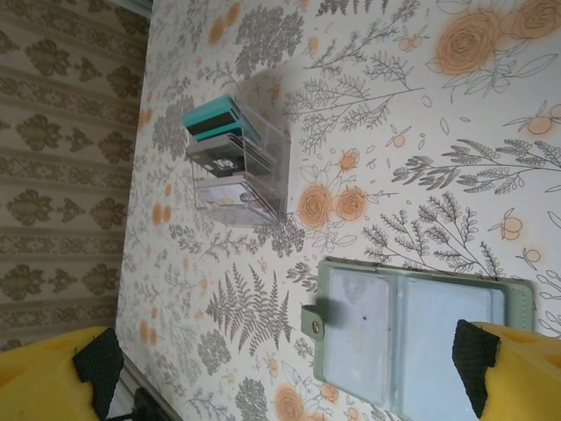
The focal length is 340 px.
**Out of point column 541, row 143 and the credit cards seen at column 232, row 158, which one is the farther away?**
That's the credit cards seen at column 232, row 158.

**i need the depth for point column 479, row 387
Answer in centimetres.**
8.4 cm, roughly.

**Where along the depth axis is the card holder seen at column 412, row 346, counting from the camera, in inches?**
9.3 in or so.

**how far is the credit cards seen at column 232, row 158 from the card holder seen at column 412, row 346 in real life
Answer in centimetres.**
It's about 22.8 cm.

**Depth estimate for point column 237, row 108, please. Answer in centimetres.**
It's roughly 31.9 cm from the lens.

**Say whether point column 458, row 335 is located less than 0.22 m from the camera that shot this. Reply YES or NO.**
YES.

